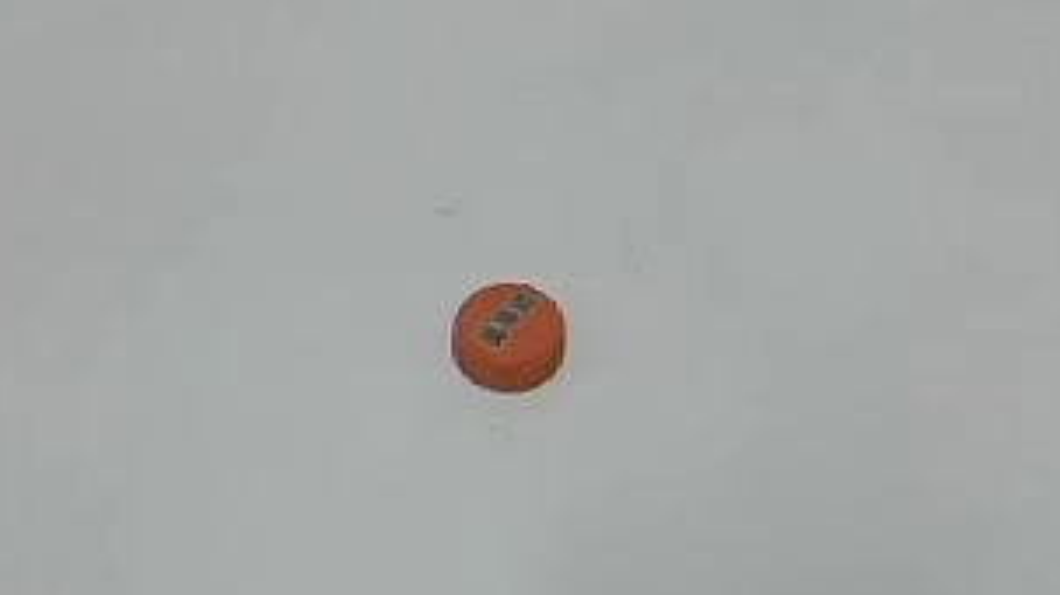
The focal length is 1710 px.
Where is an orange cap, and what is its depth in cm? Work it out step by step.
Location: (512, 334)
Edges: (453, 337), (564, 337)
Size in pixels = 564 - 453 = 111 px
Physical size ~ 2.8 cm
Distance from the camera = focal length * physical size / size in pixels = 1710 * 2.8 / 111 = 43.1 cm
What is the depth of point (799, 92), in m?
0.484
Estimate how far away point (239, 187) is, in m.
0.459
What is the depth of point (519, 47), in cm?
49.3
